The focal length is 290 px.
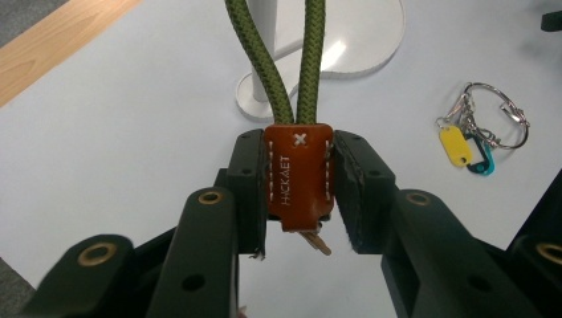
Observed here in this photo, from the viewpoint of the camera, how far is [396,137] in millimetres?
330

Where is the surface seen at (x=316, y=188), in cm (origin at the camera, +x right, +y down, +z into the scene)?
(1.2, 1.0, 9.4)

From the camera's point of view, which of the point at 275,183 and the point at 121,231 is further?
the point at 121,231

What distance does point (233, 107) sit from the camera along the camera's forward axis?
0.324 m

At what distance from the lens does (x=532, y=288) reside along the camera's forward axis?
0.188 feet

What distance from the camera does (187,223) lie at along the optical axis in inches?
2.52

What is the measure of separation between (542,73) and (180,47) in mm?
453

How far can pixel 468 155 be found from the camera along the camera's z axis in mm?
319

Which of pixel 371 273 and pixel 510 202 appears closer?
pixel 371 273

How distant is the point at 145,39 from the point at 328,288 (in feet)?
1.130

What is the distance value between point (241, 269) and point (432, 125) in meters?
0.270

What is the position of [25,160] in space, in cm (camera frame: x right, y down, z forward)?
(-26.3, 0.3, 29.5)

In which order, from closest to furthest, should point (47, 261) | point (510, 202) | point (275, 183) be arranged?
point (275, 183) → point (47, 261) → point (510, 202)

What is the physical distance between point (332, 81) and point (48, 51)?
1.132 ft

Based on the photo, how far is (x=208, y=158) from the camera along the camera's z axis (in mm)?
310

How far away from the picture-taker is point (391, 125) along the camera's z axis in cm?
33.3

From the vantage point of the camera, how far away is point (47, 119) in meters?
0.307

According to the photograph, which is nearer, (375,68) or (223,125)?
(223,125)

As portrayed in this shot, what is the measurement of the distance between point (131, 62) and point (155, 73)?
0.031 metres

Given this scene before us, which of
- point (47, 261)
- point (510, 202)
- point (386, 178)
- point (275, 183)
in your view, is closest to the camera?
point (386, 178)

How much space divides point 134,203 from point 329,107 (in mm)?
235

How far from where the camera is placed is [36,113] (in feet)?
1.009

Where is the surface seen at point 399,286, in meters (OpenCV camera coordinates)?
(0.029, 0.031, 0.068)
